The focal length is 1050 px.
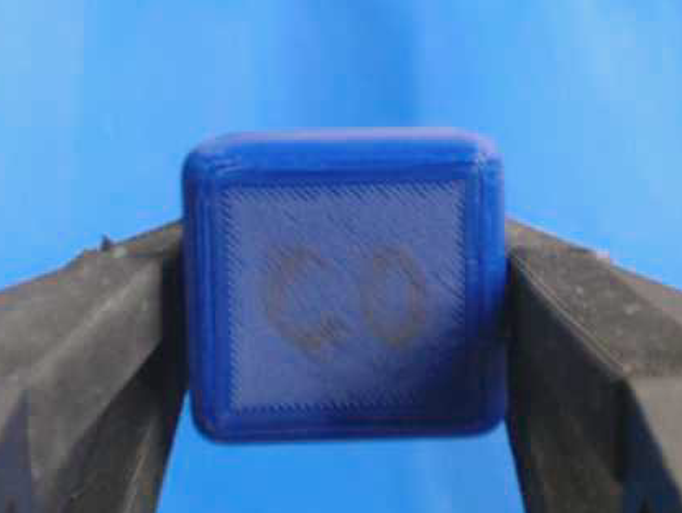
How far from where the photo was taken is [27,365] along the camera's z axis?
9.8cm

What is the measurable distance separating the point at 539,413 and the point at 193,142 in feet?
1.149

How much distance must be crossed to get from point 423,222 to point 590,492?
39mm

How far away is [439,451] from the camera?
16.01 inches

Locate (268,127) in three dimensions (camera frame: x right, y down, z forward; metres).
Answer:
(-0.033, -0.059, 0.475)

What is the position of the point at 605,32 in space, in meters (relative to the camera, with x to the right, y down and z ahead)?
(0.132, -0.112, 0.518)

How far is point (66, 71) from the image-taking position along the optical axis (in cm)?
47.9

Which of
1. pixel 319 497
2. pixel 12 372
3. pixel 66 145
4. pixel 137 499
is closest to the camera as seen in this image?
pixel 12 372

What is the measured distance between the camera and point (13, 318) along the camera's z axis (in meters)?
0.110

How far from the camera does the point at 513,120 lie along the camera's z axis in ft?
1.596

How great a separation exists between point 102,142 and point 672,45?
0.282 m

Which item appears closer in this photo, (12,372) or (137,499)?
(12,372)

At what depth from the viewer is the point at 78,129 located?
1.527 feet

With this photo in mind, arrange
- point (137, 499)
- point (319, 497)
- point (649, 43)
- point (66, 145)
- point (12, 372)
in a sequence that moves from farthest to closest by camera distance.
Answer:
point (649, 43) > point (66, 145) > point (319, 497) > point (137, 499) > point (12, 372)

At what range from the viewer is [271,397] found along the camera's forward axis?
13.8 centimetres

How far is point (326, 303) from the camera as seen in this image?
0.137 m

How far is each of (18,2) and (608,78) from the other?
0.287 m

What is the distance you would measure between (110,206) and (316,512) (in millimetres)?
157

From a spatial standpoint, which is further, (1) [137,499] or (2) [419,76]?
(2) [419,76]

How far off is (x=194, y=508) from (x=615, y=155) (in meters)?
0.246

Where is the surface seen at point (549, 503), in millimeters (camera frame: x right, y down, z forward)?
(26, 31, 133)

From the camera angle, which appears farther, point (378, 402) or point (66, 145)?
point (66, 145)

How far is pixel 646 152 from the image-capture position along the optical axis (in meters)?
0.483
